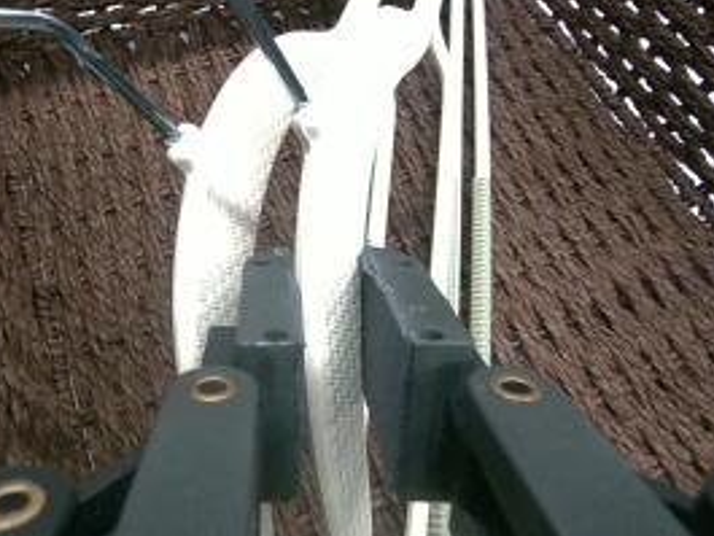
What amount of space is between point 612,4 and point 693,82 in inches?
2.00

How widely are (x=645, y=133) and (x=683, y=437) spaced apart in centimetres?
12.9

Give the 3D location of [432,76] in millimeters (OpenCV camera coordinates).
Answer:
(33, -86, 267)

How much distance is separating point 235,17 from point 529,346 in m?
0.185

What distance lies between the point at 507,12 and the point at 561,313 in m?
0.159

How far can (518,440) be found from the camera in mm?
65

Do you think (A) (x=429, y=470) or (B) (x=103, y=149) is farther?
(B) (x=103, y=149)

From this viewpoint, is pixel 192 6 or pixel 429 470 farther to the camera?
pixel 192 6

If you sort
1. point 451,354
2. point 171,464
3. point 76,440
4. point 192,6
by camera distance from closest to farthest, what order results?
point 171,464
point 451,354
point 76,440
point 192,6

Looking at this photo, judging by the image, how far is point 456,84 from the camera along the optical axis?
0.261 metres

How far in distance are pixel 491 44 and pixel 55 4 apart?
7.60 inches

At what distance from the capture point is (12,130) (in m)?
0.225

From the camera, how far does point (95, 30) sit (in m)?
0.227

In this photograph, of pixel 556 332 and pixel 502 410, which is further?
pixel 556 332

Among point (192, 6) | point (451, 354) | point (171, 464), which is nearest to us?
point (171, 464)

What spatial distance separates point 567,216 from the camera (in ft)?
0.792

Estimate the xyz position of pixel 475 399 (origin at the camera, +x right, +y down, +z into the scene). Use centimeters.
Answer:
(1.4, 1.6, 7.2)

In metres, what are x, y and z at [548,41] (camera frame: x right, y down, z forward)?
(0.090, -0.108, 0.288)

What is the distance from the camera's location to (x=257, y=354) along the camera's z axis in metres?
0.076

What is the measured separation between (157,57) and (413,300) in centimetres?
20.7

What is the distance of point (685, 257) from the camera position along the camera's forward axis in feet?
0.786

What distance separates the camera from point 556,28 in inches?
11.37

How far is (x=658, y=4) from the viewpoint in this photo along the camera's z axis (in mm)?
248
